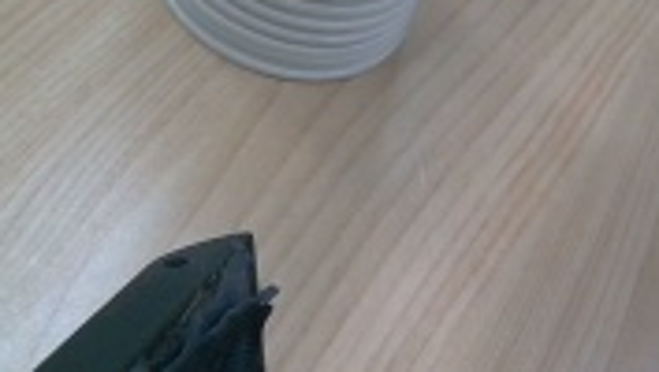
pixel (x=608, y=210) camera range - 23.2 centimetres.
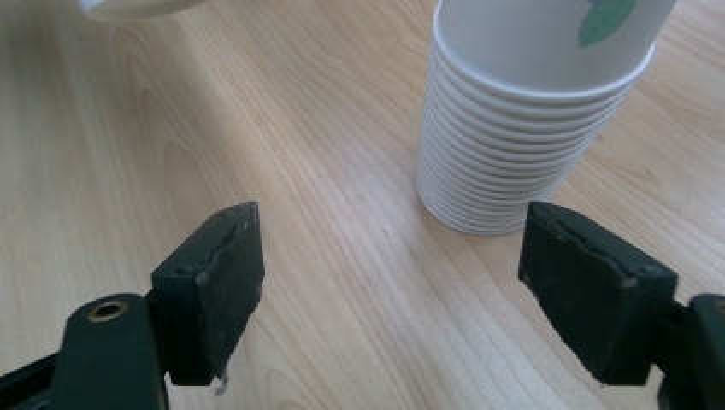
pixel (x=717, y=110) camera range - 22.7 centimetres.
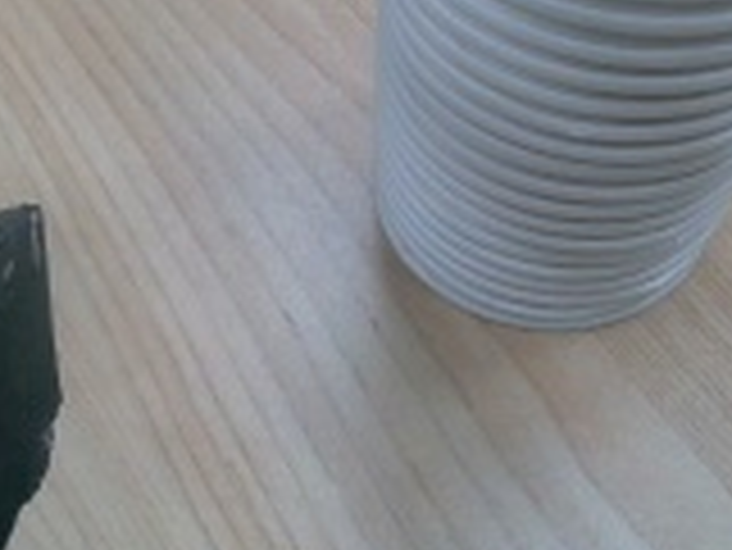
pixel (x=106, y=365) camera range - 19.7 centimetres.
